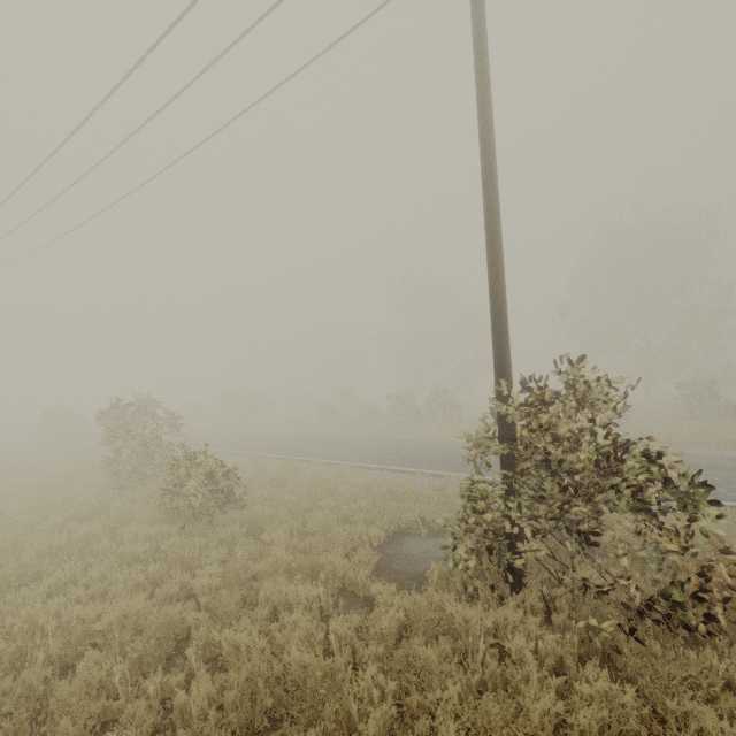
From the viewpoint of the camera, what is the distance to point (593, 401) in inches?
205

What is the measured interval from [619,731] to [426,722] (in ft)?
6.29

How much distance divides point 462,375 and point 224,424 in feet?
86.4

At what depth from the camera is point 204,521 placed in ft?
28.1

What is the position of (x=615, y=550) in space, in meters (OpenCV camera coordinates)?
(4.44, 3.27, 6.59)

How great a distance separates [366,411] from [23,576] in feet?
79.7

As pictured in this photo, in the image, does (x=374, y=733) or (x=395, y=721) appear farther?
(x=395, y=721)

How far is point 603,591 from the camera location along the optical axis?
4785mm

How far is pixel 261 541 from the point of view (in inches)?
334

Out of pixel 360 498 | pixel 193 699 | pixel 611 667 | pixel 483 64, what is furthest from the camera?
pixel 360 498

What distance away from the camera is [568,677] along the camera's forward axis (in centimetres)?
408

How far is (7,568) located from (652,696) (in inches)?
376

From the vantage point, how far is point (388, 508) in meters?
8.84

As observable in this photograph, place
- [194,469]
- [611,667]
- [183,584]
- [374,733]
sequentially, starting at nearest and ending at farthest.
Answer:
[374,733] → [611,667] → [183,584] → [194,469]

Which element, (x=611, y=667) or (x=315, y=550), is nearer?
(x=611, y=667)

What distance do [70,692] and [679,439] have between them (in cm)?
2122

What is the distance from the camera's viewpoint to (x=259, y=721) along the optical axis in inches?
149

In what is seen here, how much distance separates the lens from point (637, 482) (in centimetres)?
467

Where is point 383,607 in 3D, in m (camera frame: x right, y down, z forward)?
(0.21, 3.22, 4.95)

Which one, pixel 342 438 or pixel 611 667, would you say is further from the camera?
pixel 342 438

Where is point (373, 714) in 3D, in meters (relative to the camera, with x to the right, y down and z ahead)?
(0.05, 3.32, 3.52)
